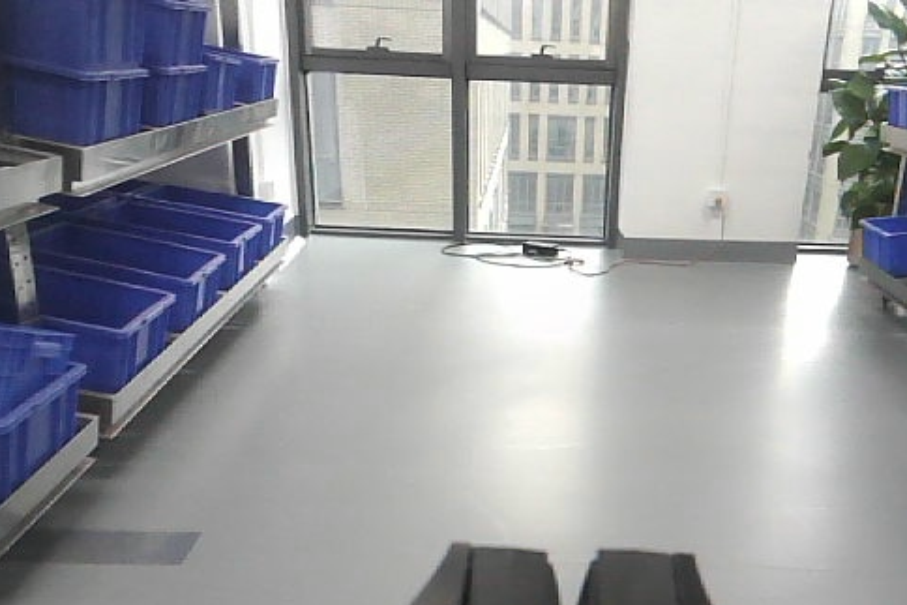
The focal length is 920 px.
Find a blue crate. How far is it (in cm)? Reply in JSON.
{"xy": [111, 328], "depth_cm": 212.7}
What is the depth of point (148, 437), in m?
2.43
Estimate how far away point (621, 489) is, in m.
2.23
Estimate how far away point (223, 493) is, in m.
2.15
